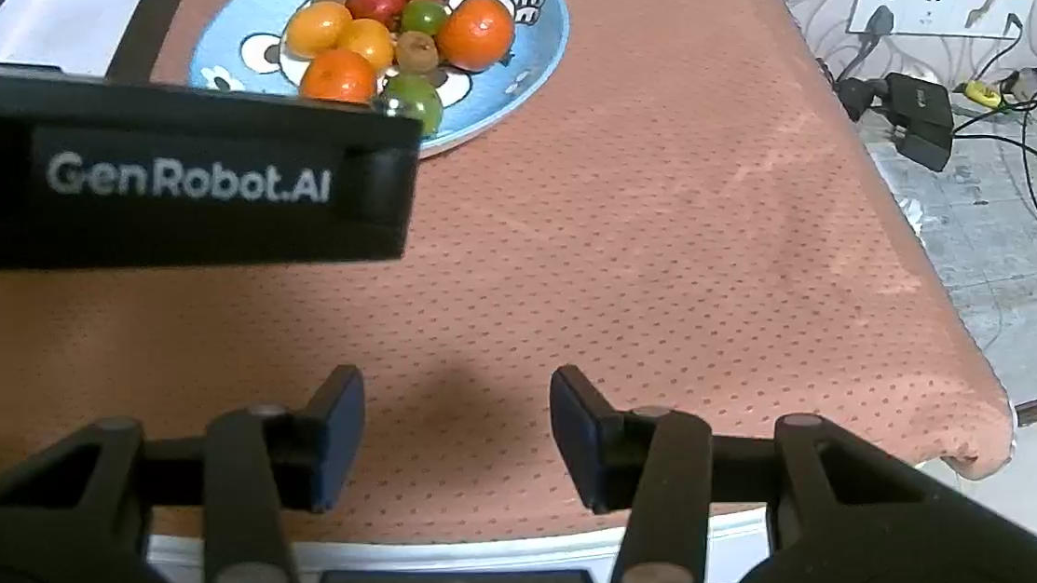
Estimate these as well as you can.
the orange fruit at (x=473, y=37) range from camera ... 341 mm
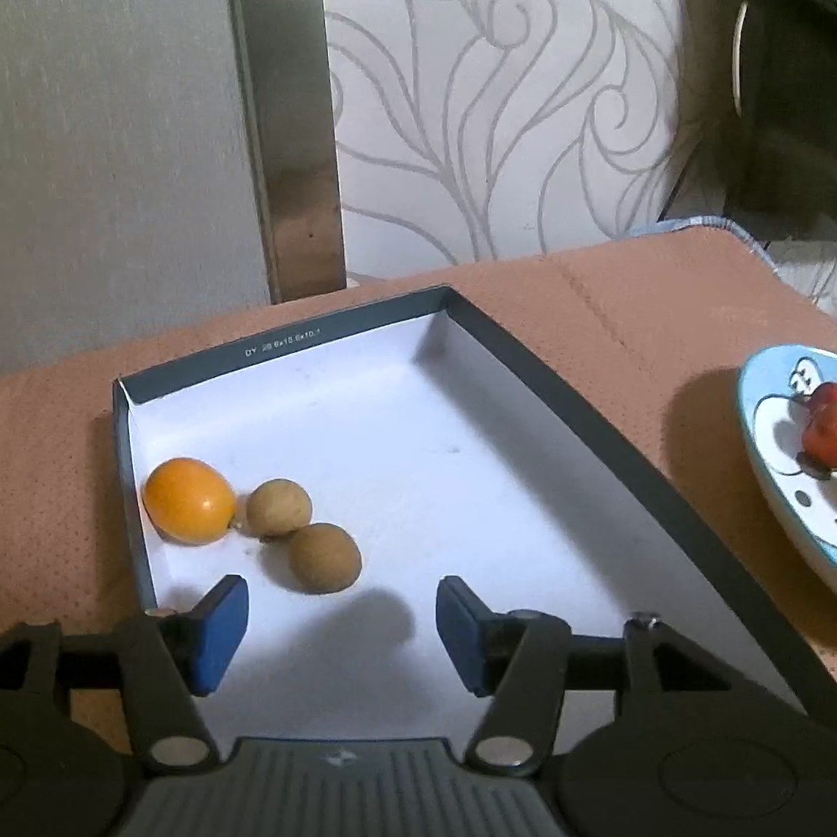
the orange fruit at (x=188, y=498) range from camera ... 196 mm
